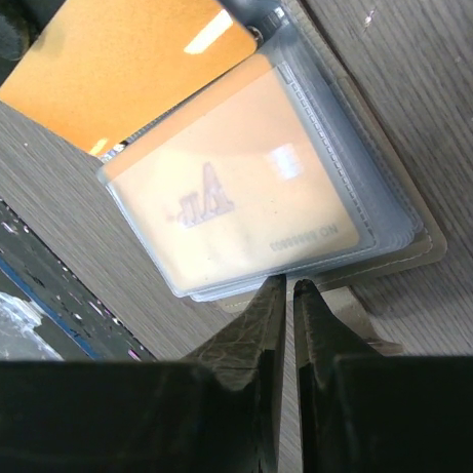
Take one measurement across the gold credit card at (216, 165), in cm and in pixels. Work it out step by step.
Real size ≈ 5.3 cm
Opposite edges: (181, 108), (277, 266)
Size in the image = √((277 − 181)² + (266 − 108)²) = 185 px
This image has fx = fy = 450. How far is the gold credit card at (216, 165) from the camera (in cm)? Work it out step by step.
Distance from the camera = focal length × real size / size in the image = 450 × 5.3 / 185 = 12.9 cm
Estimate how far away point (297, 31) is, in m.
0.108
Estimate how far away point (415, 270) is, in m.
0.138
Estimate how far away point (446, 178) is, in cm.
11.6
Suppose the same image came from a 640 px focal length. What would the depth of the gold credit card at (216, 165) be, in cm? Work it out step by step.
Distance from the camera = focal length × real size / size in the image = 640 × 5.3 / 185 = 18.3 cm
